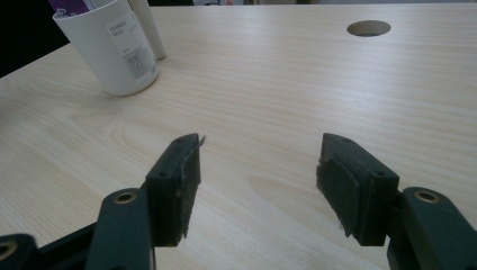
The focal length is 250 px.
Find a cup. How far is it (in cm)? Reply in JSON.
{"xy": [104, 30], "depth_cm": 24.4}
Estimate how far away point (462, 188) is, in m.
0.146
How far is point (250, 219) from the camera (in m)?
0.157
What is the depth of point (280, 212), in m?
0.157
